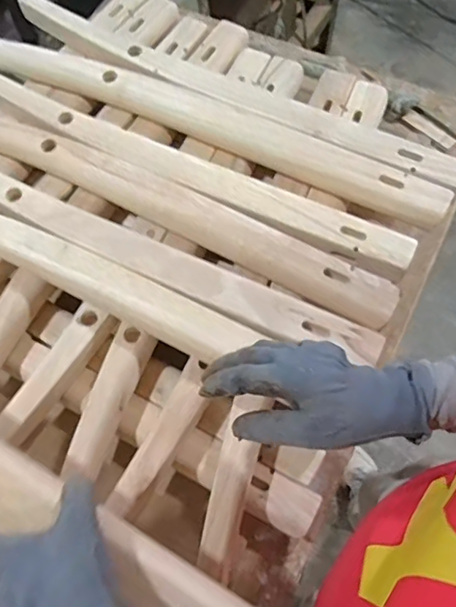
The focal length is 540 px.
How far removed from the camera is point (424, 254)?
0.651 m

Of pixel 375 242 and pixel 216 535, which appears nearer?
pixel 216 535

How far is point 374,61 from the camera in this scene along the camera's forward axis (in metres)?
2.018

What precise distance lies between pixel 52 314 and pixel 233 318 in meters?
0.222

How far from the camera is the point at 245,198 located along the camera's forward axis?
0.575 metres

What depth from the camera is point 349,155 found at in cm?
59.5

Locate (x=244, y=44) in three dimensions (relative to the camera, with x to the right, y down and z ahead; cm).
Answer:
(2.2, -34.9, 74.4)

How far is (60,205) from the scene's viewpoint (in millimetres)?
582

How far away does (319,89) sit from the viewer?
2.272 ft

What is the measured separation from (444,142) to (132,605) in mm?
653

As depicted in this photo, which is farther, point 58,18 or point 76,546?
point 58,18

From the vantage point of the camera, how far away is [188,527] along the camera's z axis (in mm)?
530

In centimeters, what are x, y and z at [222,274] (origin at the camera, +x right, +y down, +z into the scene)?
(-0.5, -2.8, 53.6)

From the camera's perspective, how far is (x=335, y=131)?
2.006 ft

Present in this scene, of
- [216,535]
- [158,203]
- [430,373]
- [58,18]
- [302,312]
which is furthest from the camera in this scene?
[58,18]

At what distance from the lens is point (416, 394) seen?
0.352 meters

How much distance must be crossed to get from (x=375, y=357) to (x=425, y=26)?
1919mm

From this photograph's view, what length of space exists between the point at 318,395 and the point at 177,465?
0.234 m

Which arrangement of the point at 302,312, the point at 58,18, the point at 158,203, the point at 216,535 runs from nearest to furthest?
1. the point at 216,535
2. the point at 302,312
3. the point at 158,203
4. the point at 58,18

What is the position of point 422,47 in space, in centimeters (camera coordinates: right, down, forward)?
(69.2, -91.2, 196.4)

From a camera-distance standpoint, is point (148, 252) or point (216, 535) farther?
point (148, 252)

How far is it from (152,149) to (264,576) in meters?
0.464

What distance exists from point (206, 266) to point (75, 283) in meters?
0.133
